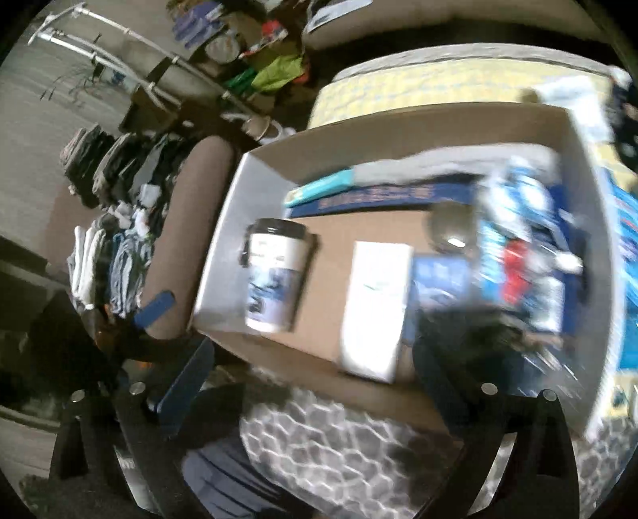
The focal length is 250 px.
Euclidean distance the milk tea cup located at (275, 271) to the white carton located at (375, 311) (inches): 5.0
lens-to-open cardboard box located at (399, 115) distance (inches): 7.8
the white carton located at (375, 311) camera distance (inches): 8.7
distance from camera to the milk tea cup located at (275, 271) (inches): 11.3
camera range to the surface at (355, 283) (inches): 9.4
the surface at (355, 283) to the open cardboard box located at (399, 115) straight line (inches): 6.8
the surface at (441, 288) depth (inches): 7.9
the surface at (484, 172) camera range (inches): 7.3
